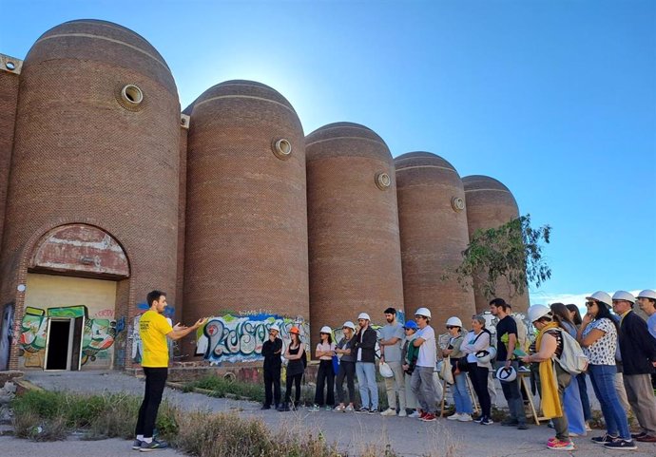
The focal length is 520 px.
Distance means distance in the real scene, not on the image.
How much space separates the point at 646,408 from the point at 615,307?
1363 millimetres

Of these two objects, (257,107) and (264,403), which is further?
(257,107)

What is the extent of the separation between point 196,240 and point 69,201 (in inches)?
274

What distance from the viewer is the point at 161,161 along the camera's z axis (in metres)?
22.3

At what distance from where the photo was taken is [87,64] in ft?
69.4

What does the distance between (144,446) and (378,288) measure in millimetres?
24781

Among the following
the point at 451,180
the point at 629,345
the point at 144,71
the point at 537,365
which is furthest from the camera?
the point at 451,180

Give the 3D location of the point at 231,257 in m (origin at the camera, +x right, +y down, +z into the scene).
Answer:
(-4.60, 1.36, 24.64)

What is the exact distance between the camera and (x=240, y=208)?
2525 centimetres

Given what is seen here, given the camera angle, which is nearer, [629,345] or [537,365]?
[629,345]

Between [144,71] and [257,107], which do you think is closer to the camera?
[144,71]

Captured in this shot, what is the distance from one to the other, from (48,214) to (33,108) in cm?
472

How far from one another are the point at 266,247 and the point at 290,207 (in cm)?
279

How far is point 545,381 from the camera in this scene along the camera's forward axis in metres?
6.63

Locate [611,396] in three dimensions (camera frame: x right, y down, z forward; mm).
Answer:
(3657, 2169, 6664)

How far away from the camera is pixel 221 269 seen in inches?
967

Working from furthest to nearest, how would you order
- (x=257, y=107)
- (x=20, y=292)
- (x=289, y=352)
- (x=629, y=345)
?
(x=257, y=107)
(x=20, y=292)
(x=289, y=352)
(x=629, y=345)

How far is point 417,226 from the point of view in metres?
36.3

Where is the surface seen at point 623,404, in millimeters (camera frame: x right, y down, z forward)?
(4230, 2521, 7410)

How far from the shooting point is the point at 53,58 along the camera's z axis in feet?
69.0

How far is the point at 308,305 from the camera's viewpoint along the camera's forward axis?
2747 cm

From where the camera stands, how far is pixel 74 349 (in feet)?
65.3

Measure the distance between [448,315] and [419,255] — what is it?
452 centimetres
